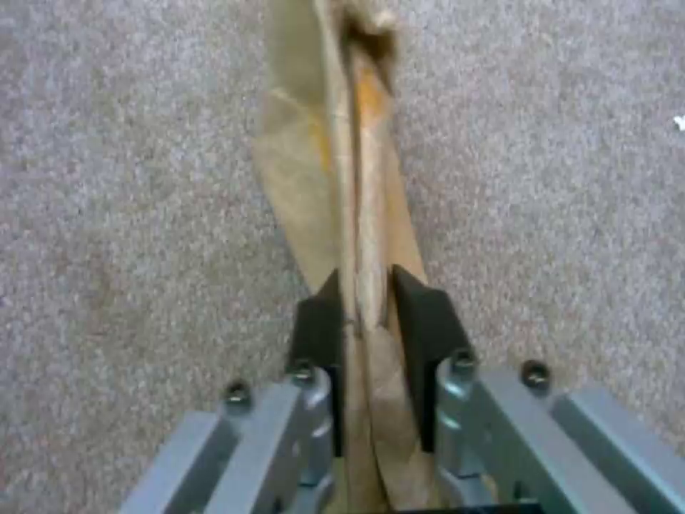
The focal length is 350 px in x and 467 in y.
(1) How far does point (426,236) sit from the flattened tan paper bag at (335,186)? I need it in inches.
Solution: About 1.9 inches, straight-line.
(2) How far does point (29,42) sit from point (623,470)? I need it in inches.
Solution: About 9.6 inches, straight-line.
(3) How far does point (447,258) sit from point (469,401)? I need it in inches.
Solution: About 3.0 inches, straight-line.
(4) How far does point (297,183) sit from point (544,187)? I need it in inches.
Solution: About 4.8 inches, straight-line.
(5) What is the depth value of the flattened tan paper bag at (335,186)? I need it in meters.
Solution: Depth: 0.132 meters.
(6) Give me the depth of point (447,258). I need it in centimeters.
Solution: It's about 15.5 centimeters away.
